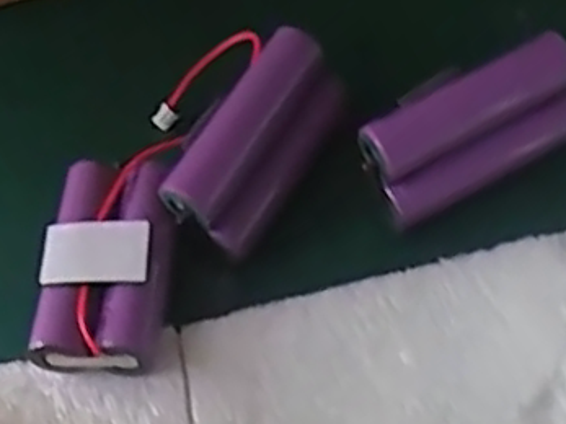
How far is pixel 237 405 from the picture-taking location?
0.269 meters

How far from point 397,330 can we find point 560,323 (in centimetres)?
4.5

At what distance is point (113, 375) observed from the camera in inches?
10.79

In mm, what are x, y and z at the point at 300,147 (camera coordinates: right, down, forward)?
(5, -19, 300)

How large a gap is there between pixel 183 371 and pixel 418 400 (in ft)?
0.221

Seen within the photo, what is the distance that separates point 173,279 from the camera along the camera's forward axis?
0.288 metres

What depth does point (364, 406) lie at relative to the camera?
0.267m

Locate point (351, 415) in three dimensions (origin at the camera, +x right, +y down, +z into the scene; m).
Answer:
(0.019, 0.057, 0.266)

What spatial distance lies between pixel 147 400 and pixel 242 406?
0.089ft

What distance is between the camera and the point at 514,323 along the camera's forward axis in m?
0.272

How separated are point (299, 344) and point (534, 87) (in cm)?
10.4

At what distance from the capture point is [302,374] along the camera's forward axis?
27.3cm

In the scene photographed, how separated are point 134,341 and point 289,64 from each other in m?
0.097

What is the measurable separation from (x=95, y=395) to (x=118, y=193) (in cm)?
6.1

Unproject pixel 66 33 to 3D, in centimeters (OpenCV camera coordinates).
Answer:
(-7.7, -6.3, 34.9)

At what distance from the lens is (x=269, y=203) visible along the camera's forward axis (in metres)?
0.296

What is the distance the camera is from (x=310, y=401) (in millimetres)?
269

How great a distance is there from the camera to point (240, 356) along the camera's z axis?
27.7cm
